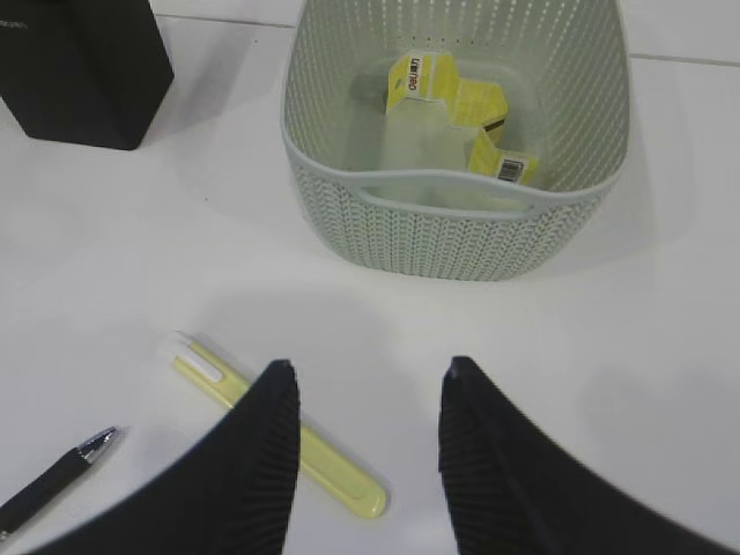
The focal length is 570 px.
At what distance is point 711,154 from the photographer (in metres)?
0.355

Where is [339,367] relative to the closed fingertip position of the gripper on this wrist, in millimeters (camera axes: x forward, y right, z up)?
(159, -15, -30)

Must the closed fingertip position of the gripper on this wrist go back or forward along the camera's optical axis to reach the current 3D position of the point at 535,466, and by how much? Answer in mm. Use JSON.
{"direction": "back", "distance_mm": 44}

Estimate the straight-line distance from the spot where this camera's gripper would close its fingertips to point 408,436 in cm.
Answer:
15.3

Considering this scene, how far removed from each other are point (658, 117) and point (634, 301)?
0.474 feet

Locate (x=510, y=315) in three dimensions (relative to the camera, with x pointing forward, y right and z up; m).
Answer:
(0.296, 0.072, -0.032)

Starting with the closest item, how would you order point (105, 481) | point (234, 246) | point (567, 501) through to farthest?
point (567, 501), point (105, 481), point (234, 246)

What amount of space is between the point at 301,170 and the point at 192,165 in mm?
137

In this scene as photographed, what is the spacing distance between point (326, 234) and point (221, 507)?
0.735ft

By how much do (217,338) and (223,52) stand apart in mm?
224

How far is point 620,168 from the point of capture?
226 millimetres

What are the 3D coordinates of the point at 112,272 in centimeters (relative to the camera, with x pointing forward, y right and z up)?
(31.1, -14.1, -1.0)

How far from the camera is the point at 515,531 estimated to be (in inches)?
2.71

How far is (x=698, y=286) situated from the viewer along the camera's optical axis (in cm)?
30.5

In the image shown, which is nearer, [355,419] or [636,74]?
[355,419]

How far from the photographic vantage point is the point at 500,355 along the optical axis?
0.930ft

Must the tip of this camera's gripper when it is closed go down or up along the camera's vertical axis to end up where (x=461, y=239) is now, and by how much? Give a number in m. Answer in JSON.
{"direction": "up", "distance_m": 0.032}

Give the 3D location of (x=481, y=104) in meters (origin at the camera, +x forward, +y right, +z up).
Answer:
(0.342, 0.066, 0.090)

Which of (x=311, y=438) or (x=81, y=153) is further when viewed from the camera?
(x=81, y=153)

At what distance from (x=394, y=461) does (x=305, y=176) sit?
13.3cm

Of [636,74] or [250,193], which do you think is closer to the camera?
[250,193]

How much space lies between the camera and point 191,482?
7.3 cm

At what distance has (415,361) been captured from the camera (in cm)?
28.2

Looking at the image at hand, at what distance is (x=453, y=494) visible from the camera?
0.106 metres

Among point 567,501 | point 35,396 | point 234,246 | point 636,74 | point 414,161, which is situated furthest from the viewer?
point 636,74

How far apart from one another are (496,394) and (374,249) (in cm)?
18.4

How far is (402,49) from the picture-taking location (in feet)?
1.305
